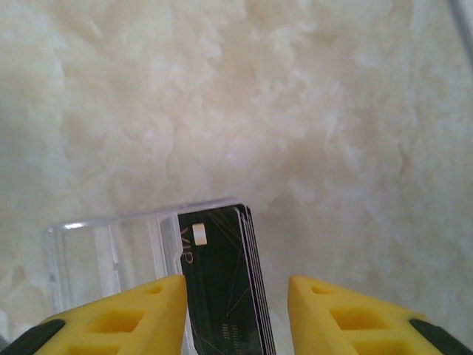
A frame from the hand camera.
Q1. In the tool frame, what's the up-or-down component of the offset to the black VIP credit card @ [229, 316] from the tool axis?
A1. 5.3 cm down

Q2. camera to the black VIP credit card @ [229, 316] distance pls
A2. 14.6 cm

